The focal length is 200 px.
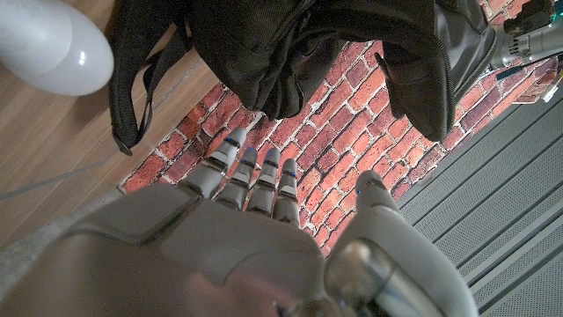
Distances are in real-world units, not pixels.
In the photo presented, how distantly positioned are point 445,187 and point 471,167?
0.222m

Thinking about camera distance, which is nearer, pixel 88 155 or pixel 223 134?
pixel 88 155

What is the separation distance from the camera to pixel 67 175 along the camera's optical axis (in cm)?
36.6

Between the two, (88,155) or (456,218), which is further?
(456,218)

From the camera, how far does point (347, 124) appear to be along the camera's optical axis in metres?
0.761

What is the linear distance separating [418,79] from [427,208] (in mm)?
1682

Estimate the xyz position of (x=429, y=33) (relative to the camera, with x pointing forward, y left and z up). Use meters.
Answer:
(0.152, -0.113, 0.095)

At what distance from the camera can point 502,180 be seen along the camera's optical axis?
130.1 centimetres

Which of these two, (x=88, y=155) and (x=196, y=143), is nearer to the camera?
(x=88, y=155)

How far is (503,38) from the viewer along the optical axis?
0.277 metres

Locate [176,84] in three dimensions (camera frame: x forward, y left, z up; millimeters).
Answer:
(419, 232, 161)

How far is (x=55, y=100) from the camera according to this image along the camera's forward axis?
0.709 feet

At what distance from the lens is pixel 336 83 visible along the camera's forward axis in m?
0.716

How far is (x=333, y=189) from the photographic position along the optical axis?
818mm

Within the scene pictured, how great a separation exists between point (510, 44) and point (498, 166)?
5.339 feet

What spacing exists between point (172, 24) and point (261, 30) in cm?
17.1

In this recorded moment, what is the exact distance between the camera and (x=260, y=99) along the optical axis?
26.6cm
